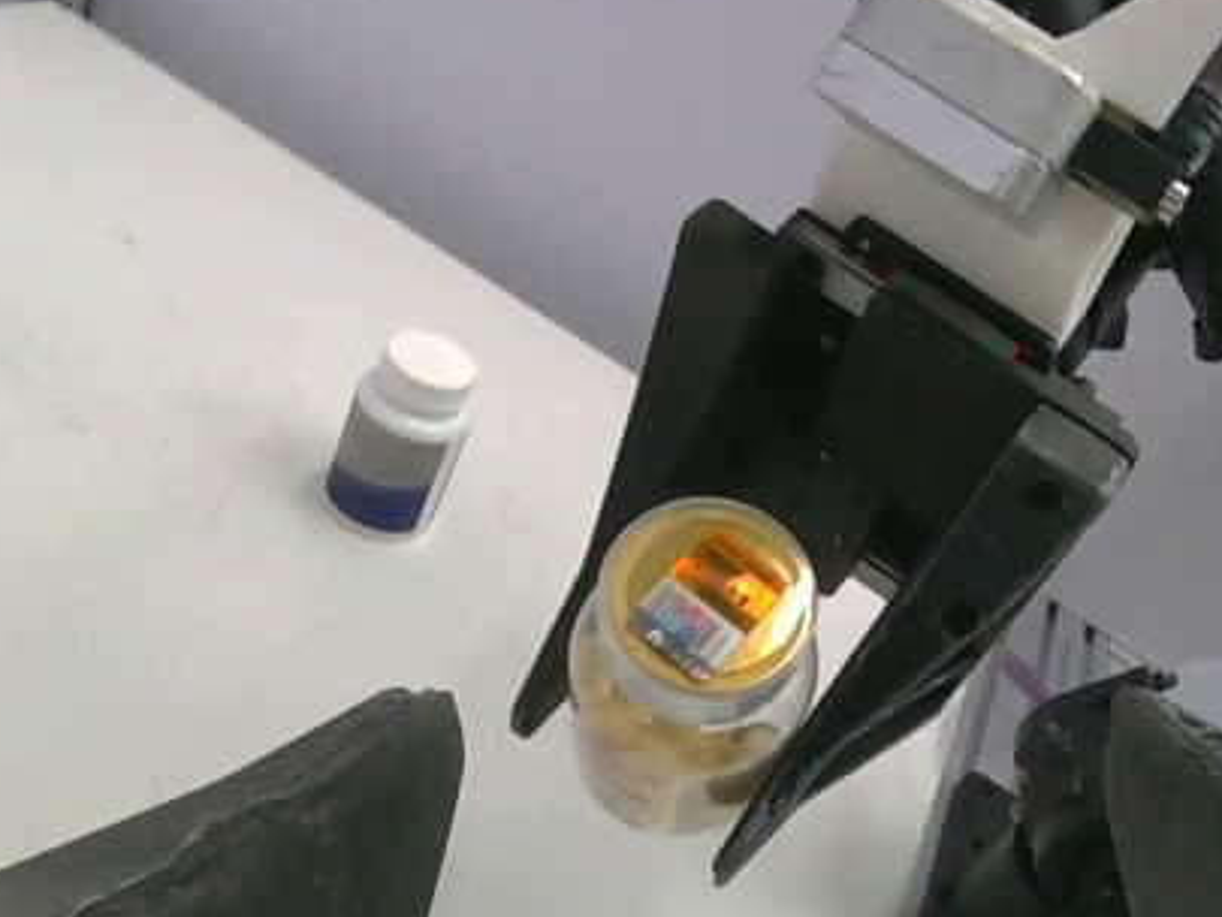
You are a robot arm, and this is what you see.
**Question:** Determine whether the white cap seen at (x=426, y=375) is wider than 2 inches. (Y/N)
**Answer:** N

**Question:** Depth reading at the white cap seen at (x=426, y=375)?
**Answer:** 19.3 inches, roughly.

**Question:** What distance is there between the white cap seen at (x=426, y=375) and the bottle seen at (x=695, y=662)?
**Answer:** I get 13.0 inches.

